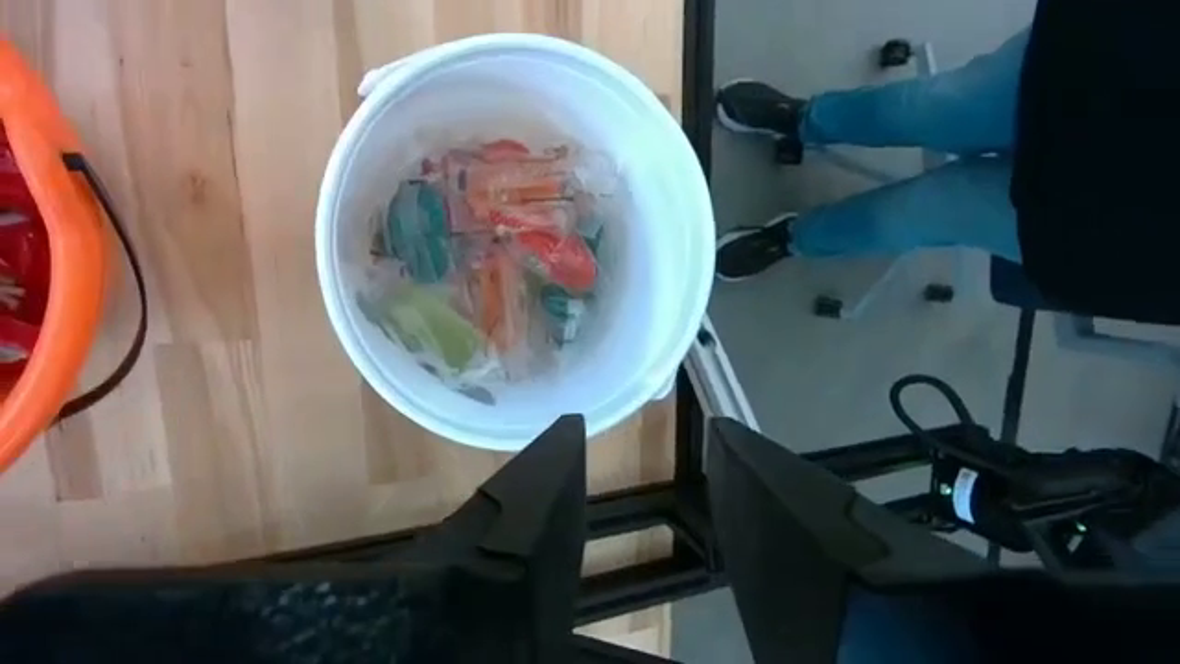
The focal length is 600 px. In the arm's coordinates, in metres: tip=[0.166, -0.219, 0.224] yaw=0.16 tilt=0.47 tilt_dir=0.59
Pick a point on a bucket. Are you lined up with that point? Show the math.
Bucket: pixel (485, 85)
Going straight down, the gripper lands at: (452, 322)
Error right in the picture ≈ 0.007 m
Error up in the picture ≈ 0.093 m
Picture right, in the arm's axes = (cos(yaw), sin(yaw)) = (cos(0.16), sin(0.16)) = (0.987, 0.159)
Picture up, in the arm's axes = (-sin(yaw), cos(yaw)) = (-0.159, 0.987)
Move = error right × picture right + error up × picture up = 0.007 × (0.987, 0.159) + 0.093 × (-0.159, 0.987) = (-0.008, 0.093) m
New position = tip + move = (0.166, -0.219) + (-0.008, 0.093) = (0.158, -0.126) m
Distance to move = √((-0.008)² + 0.093²) = 0.093 m
Lined up (within 0.02 m)? 0.093 ≥ 0.02, so no
